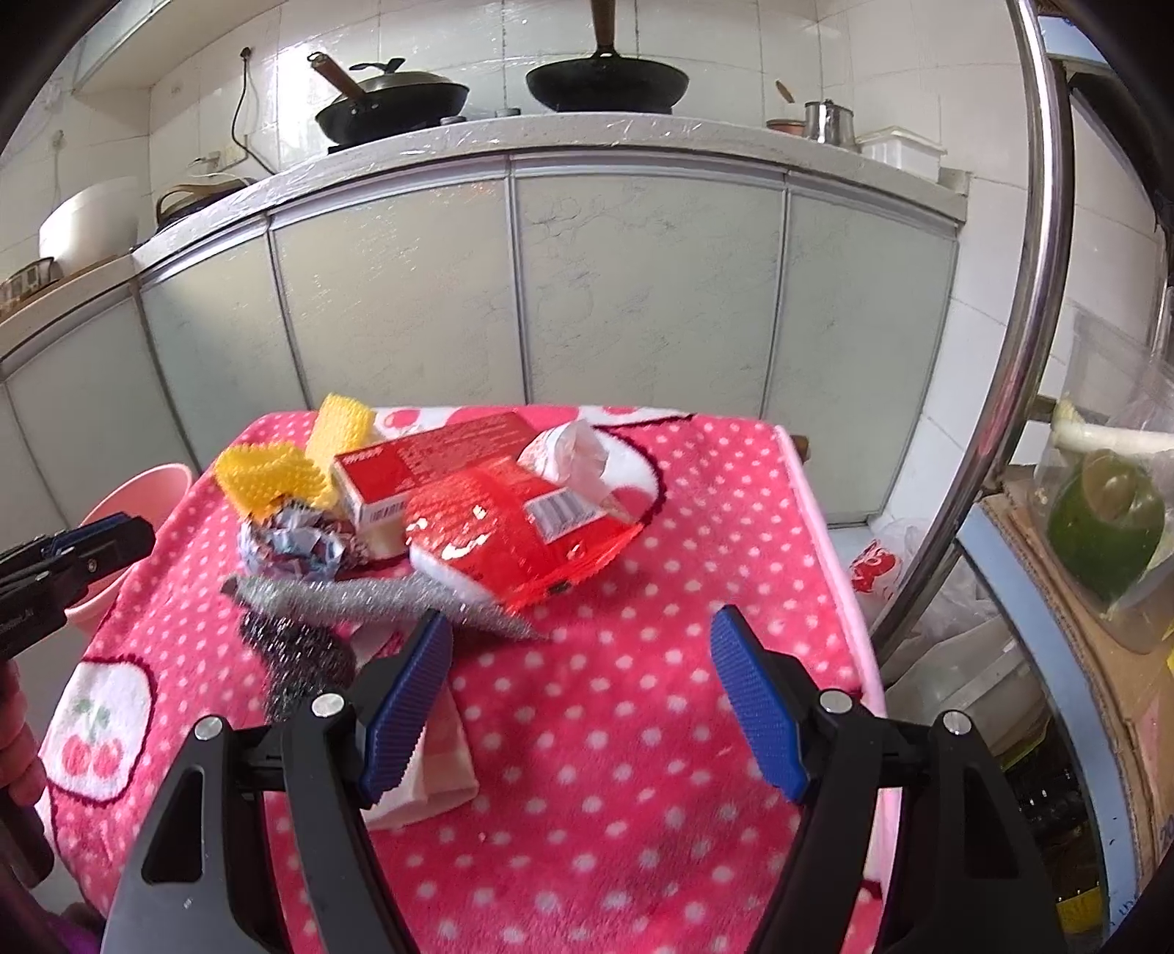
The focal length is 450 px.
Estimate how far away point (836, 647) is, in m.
0.19
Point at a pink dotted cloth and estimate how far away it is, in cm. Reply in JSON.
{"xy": [625, 820], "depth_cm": 12.9}
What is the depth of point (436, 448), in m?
0.25
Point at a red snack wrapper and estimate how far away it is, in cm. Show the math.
Pixel: (495, 531)
Edge pixels: (482, 598), (543, 479)
Span in the image = √((543 - 482)² + (598 - 479)²) = 134 px
True span ≈ 5.6 cm
Distance = focal length · true span / span in the image = 450 · 5.6 / 134 = 18.8 cm
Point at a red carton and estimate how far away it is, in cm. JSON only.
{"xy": [376, 478], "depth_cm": 21.4}
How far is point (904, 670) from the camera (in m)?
0.48
